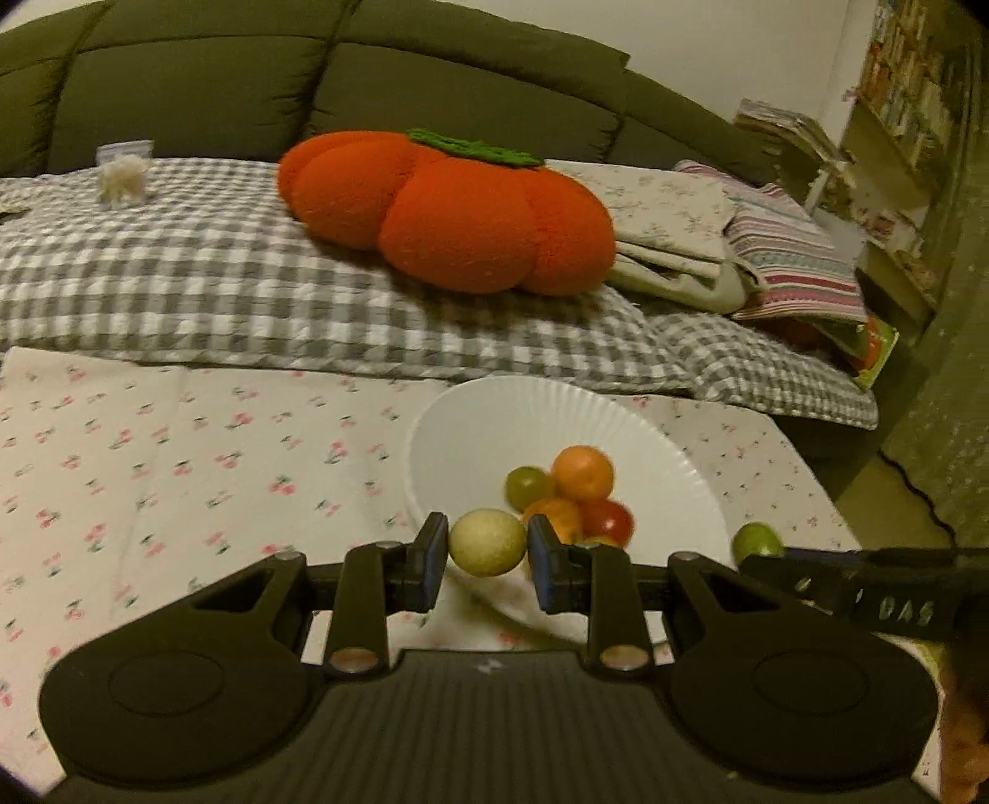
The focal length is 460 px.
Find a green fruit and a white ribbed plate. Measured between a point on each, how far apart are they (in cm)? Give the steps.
Green fruit: at (486, 537), depth ~ 14.1 cm
White ribbed plate: at (492, 425), depth ~ 31.6 cm
Gap across the image ~ 3.1 cm
Depth gap = 31.6 - 14.1 = 17.5 cm
Straight-line distance = sqrt(gap across the image**2 + depth gap**2) = sqrt(3.1**2 + 17.5**2) = 17.8 cm
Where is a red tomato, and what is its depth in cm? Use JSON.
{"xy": [606, 517], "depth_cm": 26.6}
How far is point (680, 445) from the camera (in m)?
0.413
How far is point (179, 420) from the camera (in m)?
0.263
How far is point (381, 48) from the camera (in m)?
0.635
